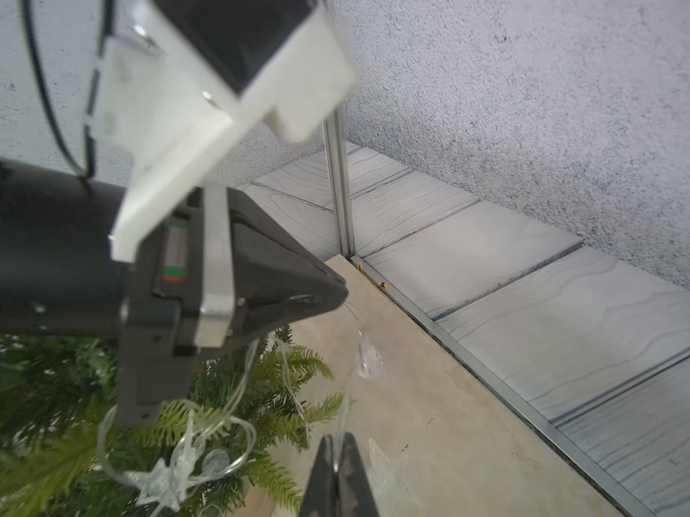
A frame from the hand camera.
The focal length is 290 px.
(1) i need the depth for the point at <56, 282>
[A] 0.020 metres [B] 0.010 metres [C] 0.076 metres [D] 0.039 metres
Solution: [C]
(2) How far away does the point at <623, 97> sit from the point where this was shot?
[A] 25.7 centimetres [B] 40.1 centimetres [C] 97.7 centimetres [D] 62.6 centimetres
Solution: [A]
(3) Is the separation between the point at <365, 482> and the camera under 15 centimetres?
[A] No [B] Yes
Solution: [B]
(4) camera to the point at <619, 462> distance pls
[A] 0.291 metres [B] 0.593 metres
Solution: [A]
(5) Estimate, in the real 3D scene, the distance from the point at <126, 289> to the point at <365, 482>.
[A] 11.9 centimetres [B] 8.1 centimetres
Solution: [B]
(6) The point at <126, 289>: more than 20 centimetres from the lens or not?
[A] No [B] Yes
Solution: [A]
